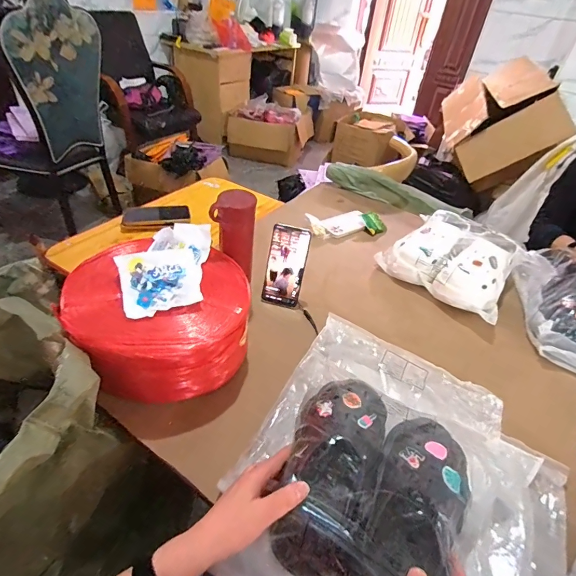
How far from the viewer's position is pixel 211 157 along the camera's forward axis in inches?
84.08

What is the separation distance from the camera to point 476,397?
2.001ft

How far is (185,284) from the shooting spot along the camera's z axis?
570mm

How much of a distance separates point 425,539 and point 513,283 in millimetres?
755

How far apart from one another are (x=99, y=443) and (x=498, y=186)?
2662 mm

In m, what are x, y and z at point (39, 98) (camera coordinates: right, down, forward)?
(-0.985, -0.750, 1.440)

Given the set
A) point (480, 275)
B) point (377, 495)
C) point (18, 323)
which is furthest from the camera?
point (480, 275)

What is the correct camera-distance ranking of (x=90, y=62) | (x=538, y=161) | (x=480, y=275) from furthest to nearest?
(x=538, y=161), (x=90, y=62), (x=480, y=275)

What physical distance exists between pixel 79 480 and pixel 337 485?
358mm

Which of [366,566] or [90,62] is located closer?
[366,566]

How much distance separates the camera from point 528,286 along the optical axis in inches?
36.07

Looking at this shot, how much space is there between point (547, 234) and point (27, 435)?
139.2 centimetres

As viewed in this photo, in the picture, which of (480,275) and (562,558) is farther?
(480,275)

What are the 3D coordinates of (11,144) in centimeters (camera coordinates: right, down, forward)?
(-128.1, -66.4, 168.1)

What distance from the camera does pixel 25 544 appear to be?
48.4 centimetres

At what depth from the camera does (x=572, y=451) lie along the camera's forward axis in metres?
0.59

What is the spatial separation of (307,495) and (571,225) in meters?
1.19

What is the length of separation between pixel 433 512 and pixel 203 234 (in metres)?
0.52

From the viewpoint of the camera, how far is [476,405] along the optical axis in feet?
1.96

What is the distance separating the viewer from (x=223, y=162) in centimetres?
222.4

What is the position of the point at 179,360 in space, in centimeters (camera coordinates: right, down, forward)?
(-15.1, 10.2, 50.8)

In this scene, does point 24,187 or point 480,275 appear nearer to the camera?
point 480,275

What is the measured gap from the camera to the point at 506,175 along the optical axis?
2.36 m
